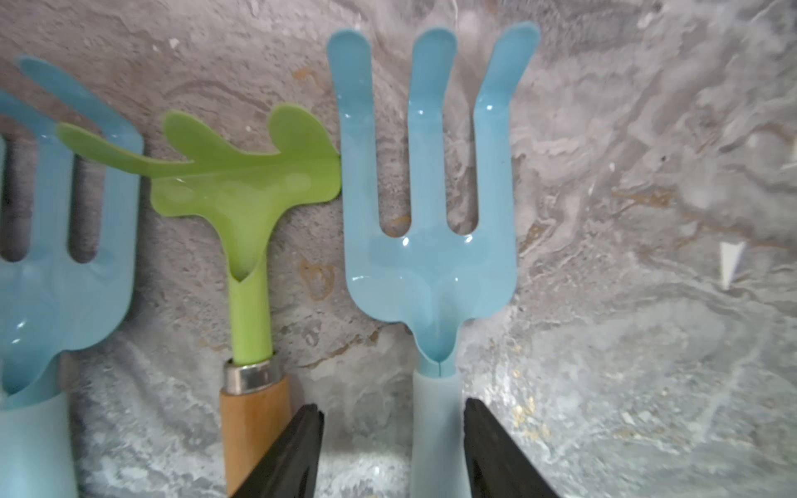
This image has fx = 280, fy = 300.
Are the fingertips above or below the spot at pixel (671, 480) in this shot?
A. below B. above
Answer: B. above
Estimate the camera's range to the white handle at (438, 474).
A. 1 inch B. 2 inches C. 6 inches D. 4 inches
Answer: D. 4 inches
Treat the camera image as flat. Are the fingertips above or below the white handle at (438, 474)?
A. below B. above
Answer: B. above
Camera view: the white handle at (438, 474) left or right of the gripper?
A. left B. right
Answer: B. right
